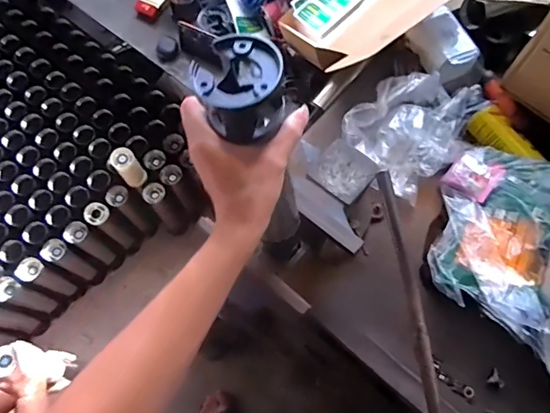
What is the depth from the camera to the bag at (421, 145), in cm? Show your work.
Opposite edges: (389, 175), (480, 86)
Real size parallel to the image plane ≈ 23.7 cm
Size in pixels = √((480 - 389)² + (175 - 86)²) = 127 px
Focal length ≈ 460 px
Depth = focal length × real size / size in pixels = 460 × 23.7 / 127 = 85.8 cm
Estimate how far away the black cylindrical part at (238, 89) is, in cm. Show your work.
Opposite edges: (238, 34), (239, 145)
Real size parallel to the image plane ≈ 9.5 cm
Size in pixels = √((239 - 238)² + (145 - 34)²) = 111 px
Depth = focal length × real size / size in pixels = 460 × 9.5 / 111 = 39.4 cm
